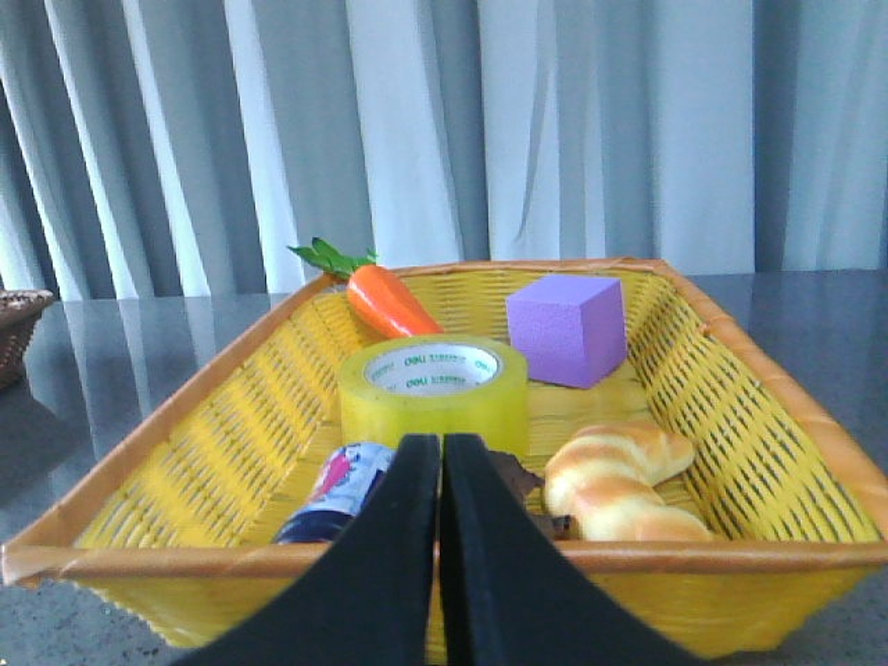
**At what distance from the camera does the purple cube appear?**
approx. 46 cm

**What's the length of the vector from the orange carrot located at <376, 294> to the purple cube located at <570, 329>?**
approx. 15 cm

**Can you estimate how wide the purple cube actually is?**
approx. 8 cm

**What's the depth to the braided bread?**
approx. 29 cm

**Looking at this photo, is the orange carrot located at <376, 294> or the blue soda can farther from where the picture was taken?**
the orange carrot

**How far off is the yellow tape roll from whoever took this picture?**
approx. 44 cm

